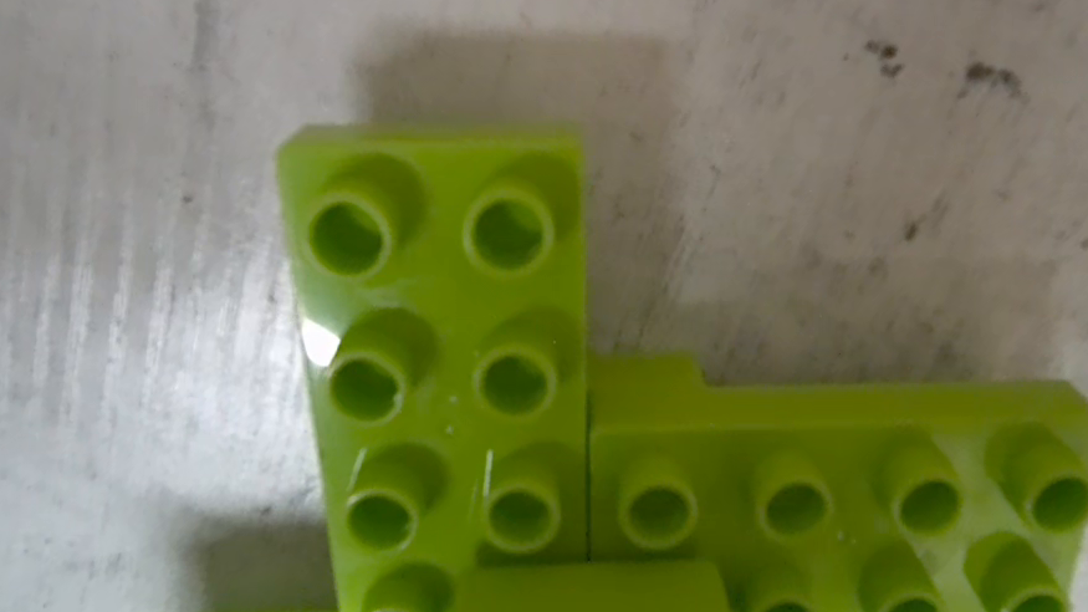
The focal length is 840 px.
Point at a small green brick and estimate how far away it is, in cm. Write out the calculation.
Pixel: (887, 514)
Edge pixels: (591, 493), (1080, 528)
Size in pixels = √((1080 - 591)² + (528 - 493)²) = 490 px
Physical size ≈ 6.0 cm
Depth = focal length · physical size / size in pixels = 840 · 6.0 / 490 = 10.3 cm
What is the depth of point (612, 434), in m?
0.098
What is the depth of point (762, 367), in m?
0.123
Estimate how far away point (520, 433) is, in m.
0.096
